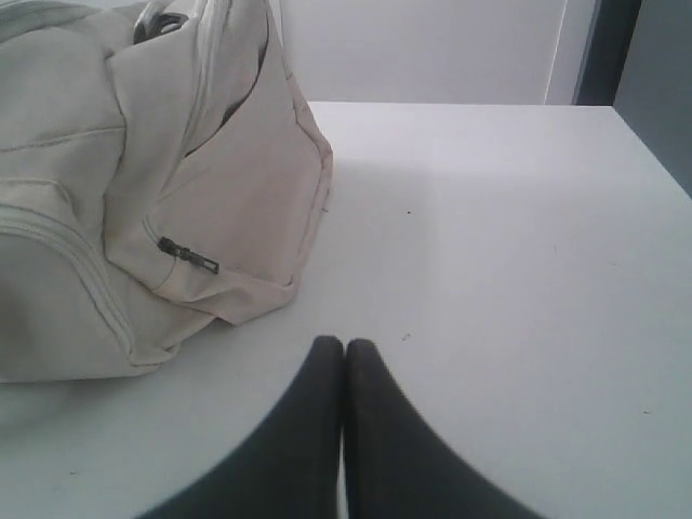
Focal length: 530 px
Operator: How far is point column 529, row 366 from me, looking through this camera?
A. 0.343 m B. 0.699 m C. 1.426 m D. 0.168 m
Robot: A
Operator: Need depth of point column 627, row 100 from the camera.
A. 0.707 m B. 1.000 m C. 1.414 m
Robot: B
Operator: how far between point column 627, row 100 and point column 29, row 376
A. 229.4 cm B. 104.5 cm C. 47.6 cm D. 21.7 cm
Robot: B
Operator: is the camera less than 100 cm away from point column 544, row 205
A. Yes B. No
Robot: A
